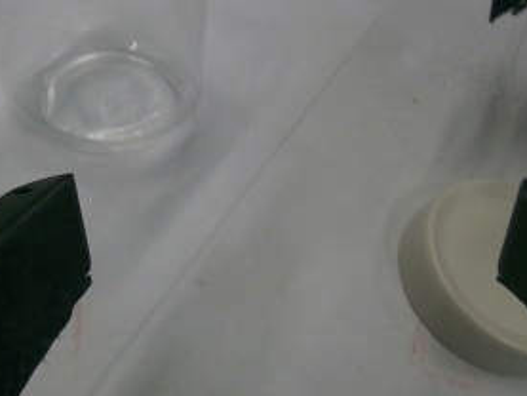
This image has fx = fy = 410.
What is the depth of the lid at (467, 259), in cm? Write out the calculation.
True span ≈ 7.7 cm
Opposite edges: (445, 190), (503, 374)
Span in pixels = √((503 - 445)² + (374 - 190)²) = 193 px
Distance = focal length · true span / span in pixels = 410 · 7.7 / 193 = 16.4 cm
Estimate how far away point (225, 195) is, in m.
0.18
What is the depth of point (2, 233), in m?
0.06
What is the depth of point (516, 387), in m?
0.16
